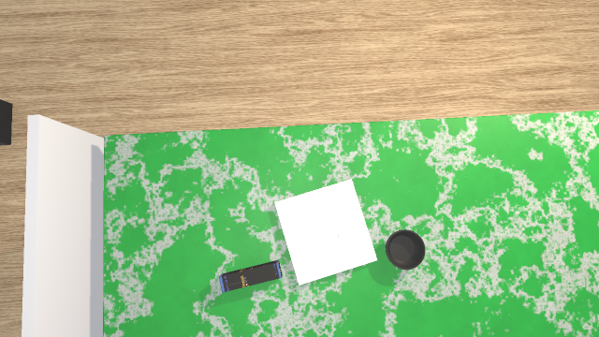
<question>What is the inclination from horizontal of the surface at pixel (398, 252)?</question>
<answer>0°</answer>
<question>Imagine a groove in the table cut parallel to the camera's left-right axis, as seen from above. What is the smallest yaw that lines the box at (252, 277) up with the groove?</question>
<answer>13°</answer>
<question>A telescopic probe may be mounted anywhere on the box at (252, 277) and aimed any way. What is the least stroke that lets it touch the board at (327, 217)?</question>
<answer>0.026 m</answer>
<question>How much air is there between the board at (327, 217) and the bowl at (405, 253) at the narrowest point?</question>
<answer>0.021 m</answer>
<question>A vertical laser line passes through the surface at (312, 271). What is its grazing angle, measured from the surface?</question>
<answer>90°</answer>
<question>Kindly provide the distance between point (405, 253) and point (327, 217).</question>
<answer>0.184 m</answer>
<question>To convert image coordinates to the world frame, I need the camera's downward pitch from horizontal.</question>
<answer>84°</answer>
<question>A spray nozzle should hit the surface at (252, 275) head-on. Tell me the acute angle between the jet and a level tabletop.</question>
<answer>90°</answer>
